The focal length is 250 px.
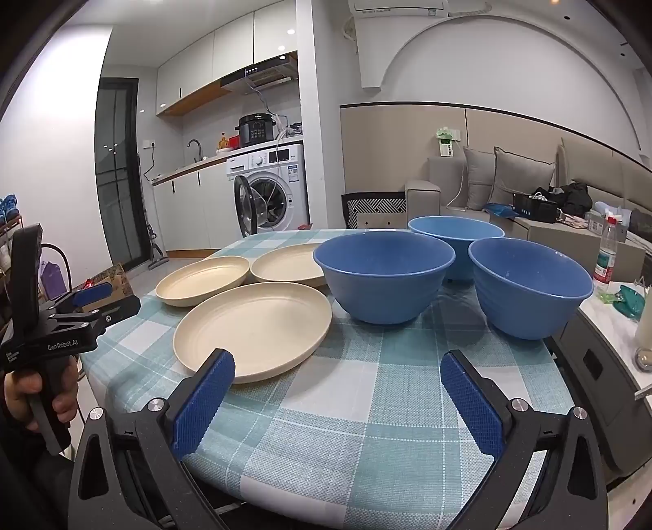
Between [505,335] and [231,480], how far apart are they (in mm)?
308

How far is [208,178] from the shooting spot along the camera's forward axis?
1778 mm

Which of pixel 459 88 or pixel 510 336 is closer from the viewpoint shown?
pixel 510 336

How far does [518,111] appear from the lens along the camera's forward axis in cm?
128.1

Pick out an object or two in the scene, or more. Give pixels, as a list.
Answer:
- side counter (620, 322)
- bottle (607, 253)

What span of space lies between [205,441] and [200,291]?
32.1 centimetres

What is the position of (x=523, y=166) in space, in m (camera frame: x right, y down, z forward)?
(1.134, -0.709, 1.096)

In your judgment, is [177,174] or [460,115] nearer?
[460,115]

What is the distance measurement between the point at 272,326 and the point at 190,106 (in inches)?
117.52

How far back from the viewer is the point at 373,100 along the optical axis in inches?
64.85

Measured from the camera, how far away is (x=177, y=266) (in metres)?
2.05

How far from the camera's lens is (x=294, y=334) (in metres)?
0.28

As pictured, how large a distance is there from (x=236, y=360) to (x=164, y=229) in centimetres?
269.9

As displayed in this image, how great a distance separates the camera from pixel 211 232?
6.590 ft

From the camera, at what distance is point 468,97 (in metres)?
1.40

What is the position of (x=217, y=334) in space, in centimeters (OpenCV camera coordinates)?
(-15.1, 6.5, 28.5)

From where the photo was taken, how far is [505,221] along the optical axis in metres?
0.77

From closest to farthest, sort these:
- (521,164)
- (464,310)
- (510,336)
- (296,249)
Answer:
(510,336) < (464,310) < (296,249) < (521,164)
